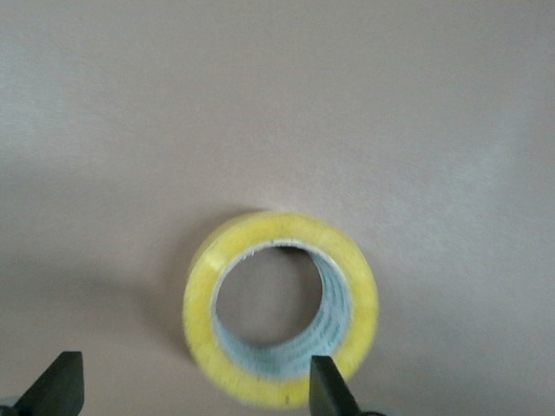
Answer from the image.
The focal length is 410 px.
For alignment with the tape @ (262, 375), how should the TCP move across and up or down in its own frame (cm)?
You'd move 3.3 centimeters to the right and 2.7 centimeters down.

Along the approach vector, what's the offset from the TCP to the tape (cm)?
6.1 centimeters more.

